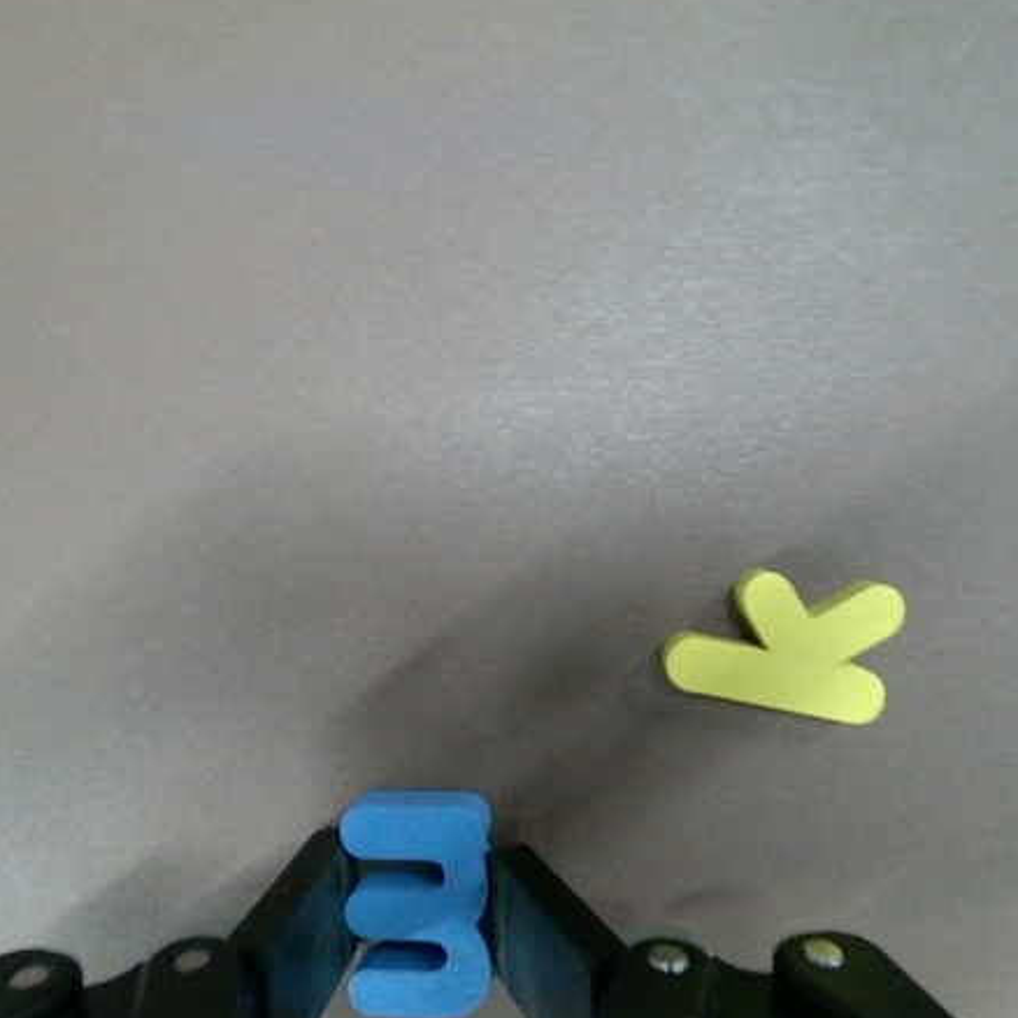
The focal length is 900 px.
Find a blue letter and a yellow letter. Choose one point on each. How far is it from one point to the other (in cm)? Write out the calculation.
Blue letter: at (414, 909), depth ~ 14.0 cm
Yellow letter: at (789, 649), depth ~ 13.9 cm
Gap across the image ~ 7.1 cm
Depth gap = 14.0 - 13.9 = 0.1 cm
Distance = sqrt(gap across the image**2 + depth gap**2) = sqrt(7.1**2 + 0.1**2) = 7.1 cm
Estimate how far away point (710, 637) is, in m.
0.14
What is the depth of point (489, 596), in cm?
14.9
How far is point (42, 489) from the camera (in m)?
0.15
